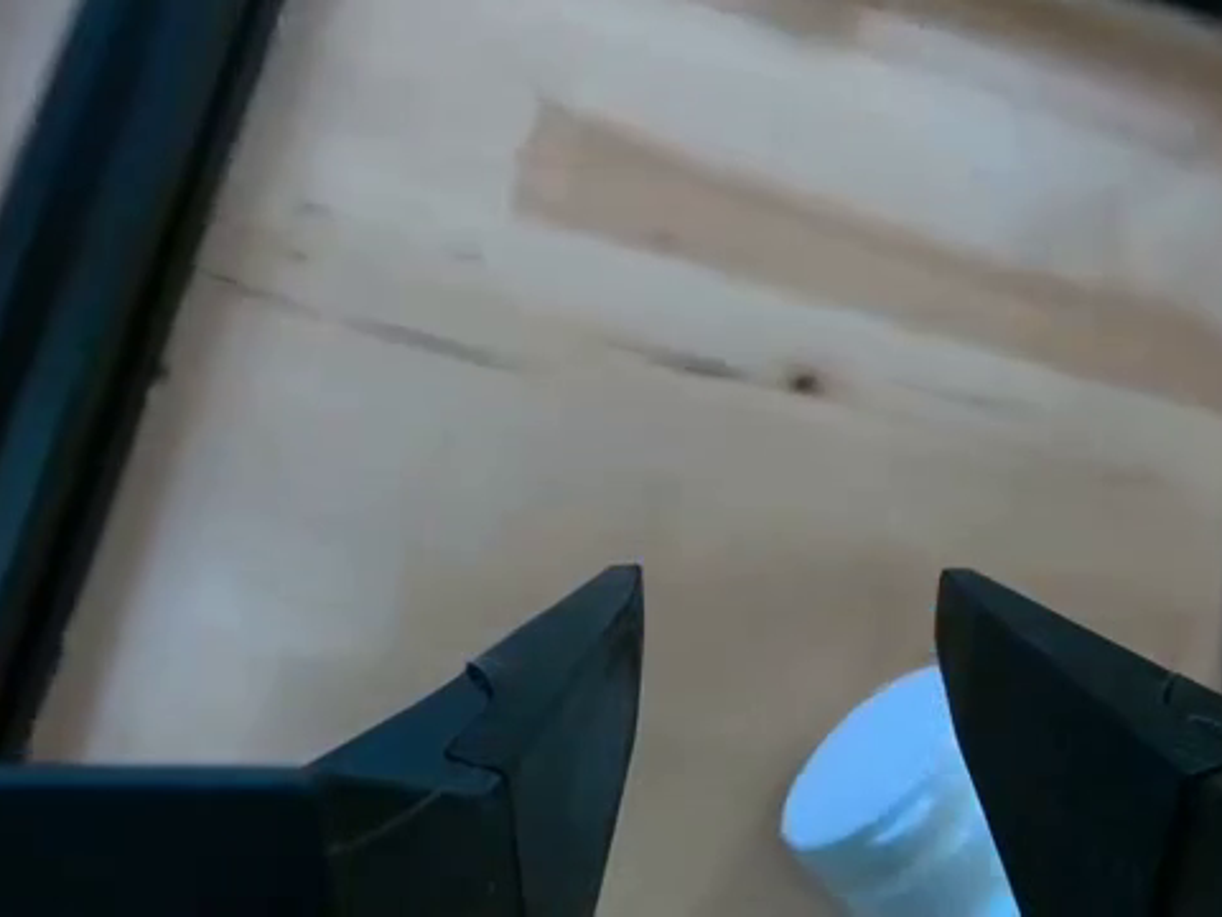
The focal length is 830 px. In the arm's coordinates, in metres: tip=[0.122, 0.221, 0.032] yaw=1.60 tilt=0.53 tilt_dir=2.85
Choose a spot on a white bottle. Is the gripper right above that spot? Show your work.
White bottle: at (887, 836)
Spot straight below the gripper: (738, 605)
Gap right in the picture ≈ 0.017 m
Gap up in the picture ≈ -0.036 m
Picture right, in the arm's axes = (cos(yaw), sin(yaw)) = (cos(1.60), sin(1.60)) = (-0.029, 1.000)
Picture up, in the arm's axes = (-sin(yaw), cos(yaw)) = (-1.000, -0.029)
Move = gap right · picture right + gap up · picture up = 0.017 · (-0.029, 1.000) + (-0.036) · (-1.000, -0.029) = (0.036, 0.018) m
New position = tip + move = (0.122, 0.221) + (0.036, 0.018) = (0.158, 0.239) m
Distance to move = √(0.036² + 0.018²) = 0.040 m
Lined up (within 0.02 m)? 0.040 ≥ 0.02, so no
